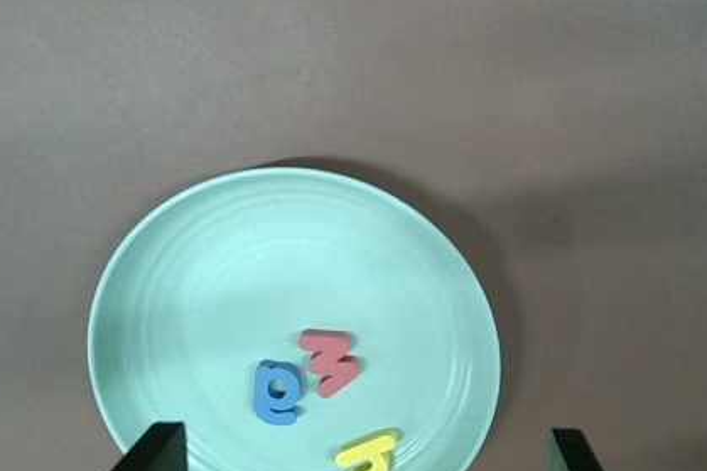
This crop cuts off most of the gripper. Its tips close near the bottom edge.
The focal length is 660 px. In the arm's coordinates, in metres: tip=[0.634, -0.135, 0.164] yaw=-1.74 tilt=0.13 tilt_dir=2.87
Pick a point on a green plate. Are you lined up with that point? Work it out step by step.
Green plate: pixel (264, 255)
Going straight down, the gripper lands at: (393, 271)
Error right in the picture ~ -0.063 m
Error up in the picture ~ 0.009 m
Picture right, in the arm's axes = (cos(yaw), sin(yaw)) = (cos(-1.74), sin(-1.74)) = (-0.168, -0.986)
Picture up, in the arm's axes = (-sin(yaw), cos(yaw)) = (0.986, -0.168)
Move = error right * picture right + error up * picture up = -0.063 * (-0.168, -0.986) + 0.009 * (0.986, -0.168) = (0.019, 0.061) m
Target = tip + move = (0.634, -0.135) + (0.019, 0.061) = (0.653, -0.074) m
Length of the move = sqrt(0.019**2 + 0.061**2) = 0.064 m
Lined up (within 0.02 m)? 0.064 >= 0.02, so no
